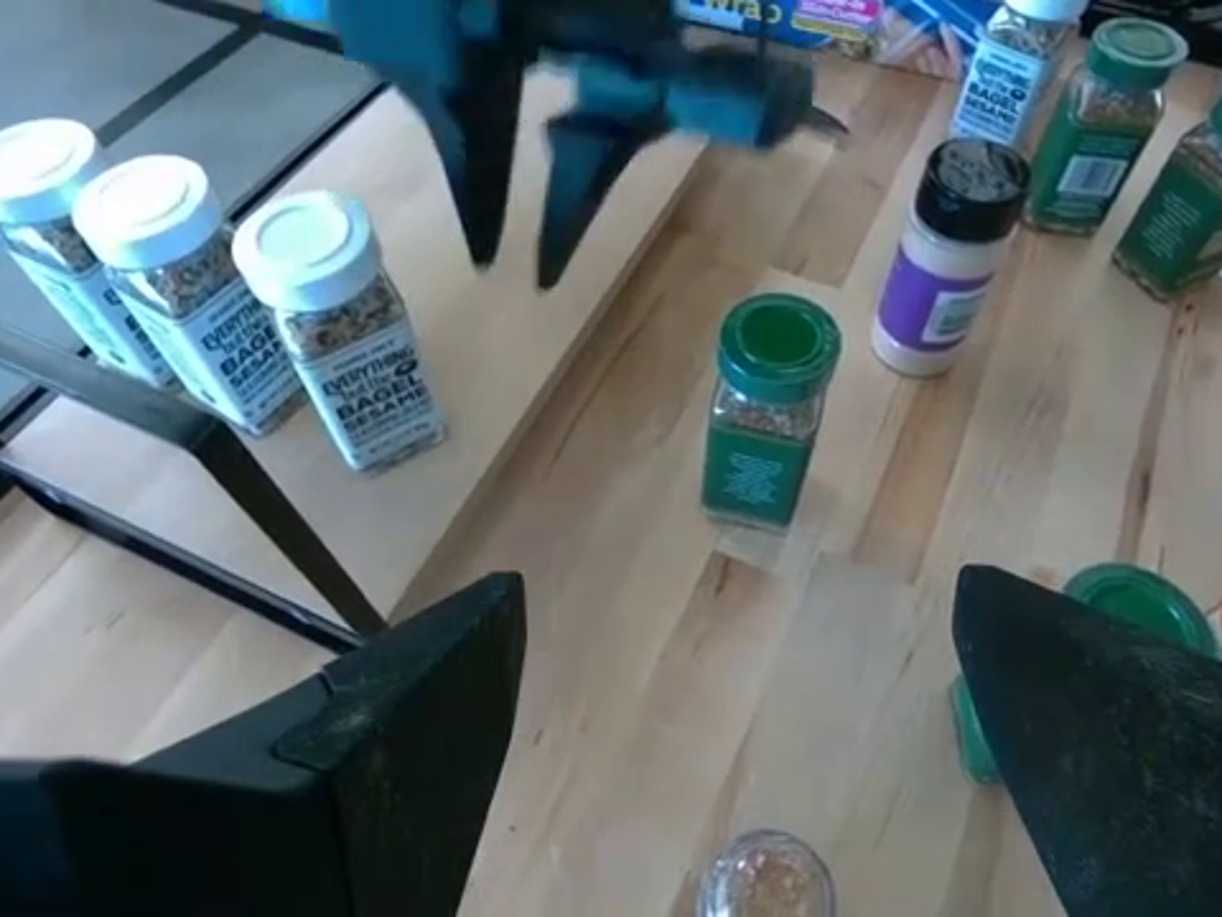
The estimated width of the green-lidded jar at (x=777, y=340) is 1.5 inches.
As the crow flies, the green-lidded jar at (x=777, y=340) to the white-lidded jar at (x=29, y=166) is 10.7 inches.
